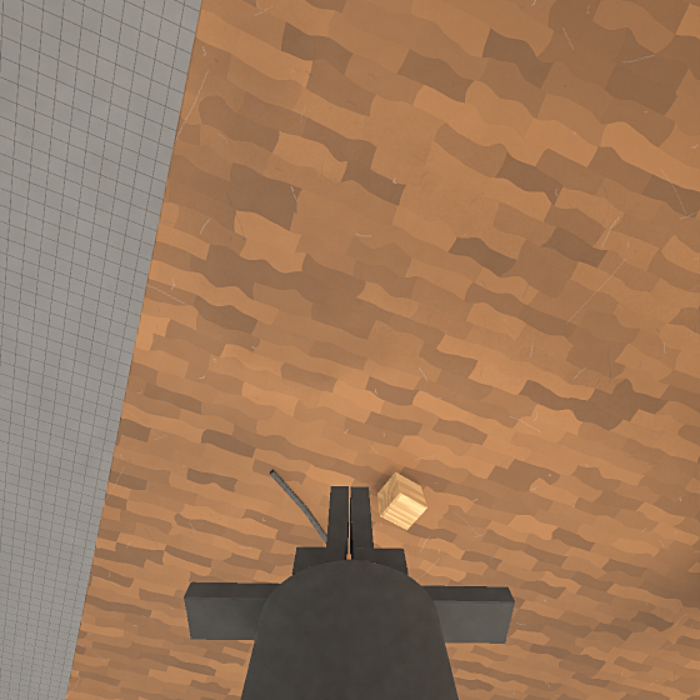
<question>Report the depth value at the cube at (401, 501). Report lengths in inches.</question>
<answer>Approximately 10 in.</answer>
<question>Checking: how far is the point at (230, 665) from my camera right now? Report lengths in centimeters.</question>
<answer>It's 35 cm away.</answer>
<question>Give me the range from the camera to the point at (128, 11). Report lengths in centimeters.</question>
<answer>Roughly 75 cm from the viewpoint.</answer>
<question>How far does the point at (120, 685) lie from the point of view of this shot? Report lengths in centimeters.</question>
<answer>Roughly 36 cm from the viewpoint.</answer>
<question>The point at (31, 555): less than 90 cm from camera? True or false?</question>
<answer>false</answer>
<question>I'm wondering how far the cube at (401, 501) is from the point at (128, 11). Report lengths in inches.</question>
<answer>It's about 46 in.</answer>
